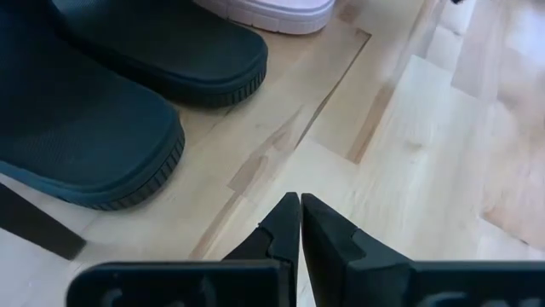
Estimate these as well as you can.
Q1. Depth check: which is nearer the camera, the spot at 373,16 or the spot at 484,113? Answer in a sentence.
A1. From the camera's viewpoint, the closer of the spot at 373,16 and the spot at 484,113 is the spot at 484,113.

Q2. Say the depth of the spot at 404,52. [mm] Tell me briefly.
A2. The spot at 404,52 is at a depth of 278 millimeters.

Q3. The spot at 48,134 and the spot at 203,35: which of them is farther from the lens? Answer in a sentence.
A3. Between the spot at 48,134 and the spot at 203,35, the one lying at greater depth is the spot at 203,35.

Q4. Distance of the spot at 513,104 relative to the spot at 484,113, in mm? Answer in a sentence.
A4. Between the spot at 484,113 and the spot at 513,104, the distance is 42 millimeters.

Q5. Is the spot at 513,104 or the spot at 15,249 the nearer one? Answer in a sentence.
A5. Between the spot at 513,104 and the spot at 15,249, the one more in the foreground is the spot at 15,249.

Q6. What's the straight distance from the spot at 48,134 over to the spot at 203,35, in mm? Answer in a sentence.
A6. The 3D distance between the spot at 48,134 and the spot at 203,35 comes to 120 millimeters.

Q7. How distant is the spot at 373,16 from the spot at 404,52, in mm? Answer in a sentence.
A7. distance from the spot at 404,52 to the spot at 373,16 is roughly 60 millimeters

